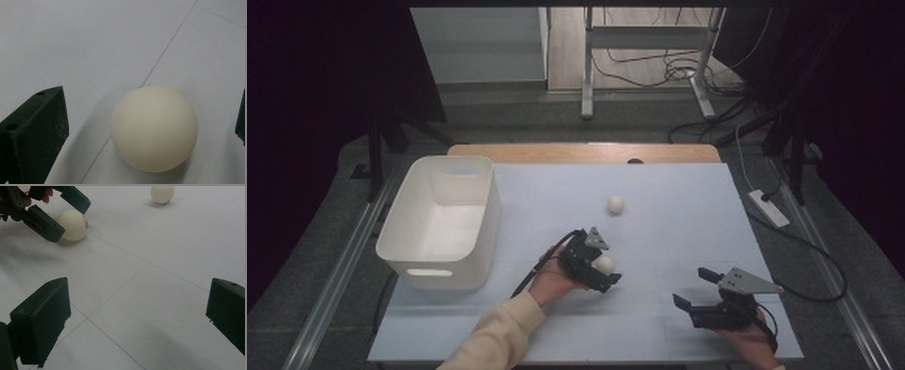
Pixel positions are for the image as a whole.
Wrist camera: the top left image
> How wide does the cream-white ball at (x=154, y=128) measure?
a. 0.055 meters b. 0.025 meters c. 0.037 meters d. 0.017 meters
c
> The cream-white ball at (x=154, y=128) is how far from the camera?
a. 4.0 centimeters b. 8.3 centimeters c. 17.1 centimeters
b
